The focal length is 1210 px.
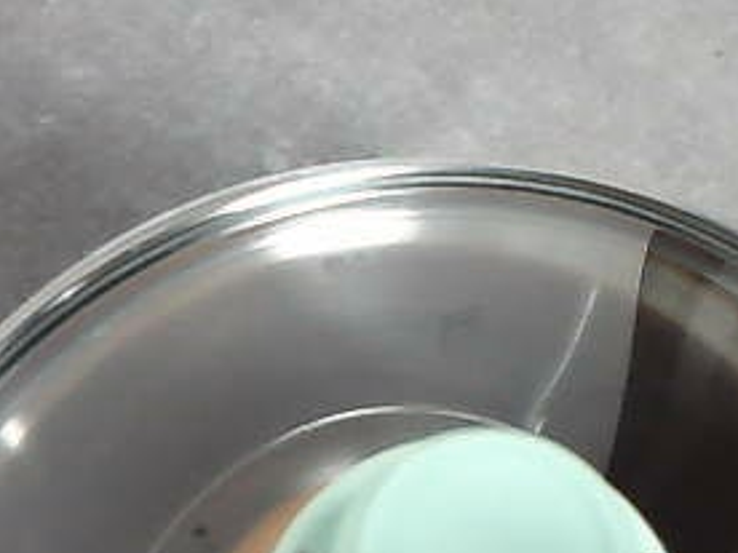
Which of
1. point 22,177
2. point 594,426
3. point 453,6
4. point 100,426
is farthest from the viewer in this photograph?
point 453,6

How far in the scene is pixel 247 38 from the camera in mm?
367

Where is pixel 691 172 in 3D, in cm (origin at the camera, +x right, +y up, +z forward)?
(9.6, 3.1, 35.5)

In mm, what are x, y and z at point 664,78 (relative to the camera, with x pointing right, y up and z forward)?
(91, 61, 368)

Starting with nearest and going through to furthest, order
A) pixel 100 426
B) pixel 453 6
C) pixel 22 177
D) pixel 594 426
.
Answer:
pixel 100 426
pixel 594 426
pixel 22 177
pixel 453 6

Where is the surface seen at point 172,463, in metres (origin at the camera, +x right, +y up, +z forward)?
(-0.029, -0.028, 0.183)

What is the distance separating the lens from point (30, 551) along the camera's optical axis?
0.559 ft

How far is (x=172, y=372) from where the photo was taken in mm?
181

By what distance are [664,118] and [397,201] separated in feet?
0.65

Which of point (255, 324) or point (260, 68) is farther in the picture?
point (260, 68)

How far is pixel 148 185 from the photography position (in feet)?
1.13

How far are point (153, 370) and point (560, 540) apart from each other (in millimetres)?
84

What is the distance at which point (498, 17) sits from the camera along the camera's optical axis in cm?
37.5

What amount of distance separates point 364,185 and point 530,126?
0.18 metres

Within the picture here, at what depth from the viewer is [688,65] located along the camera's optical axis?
0.37 meters

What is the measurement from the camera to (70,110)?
35.3 cm

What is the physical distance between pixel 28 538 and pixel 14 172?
19.3cm

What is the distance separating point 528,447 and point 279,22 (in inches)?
10.67

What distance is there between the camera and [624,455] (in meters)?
0.20

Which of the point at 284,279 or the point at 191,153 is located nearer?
the point at 284,279

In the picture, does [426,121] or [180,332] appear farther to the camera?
[426,121]

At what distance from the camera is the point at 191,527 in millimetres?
184

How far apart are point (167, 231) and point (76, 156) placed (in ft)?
0.59
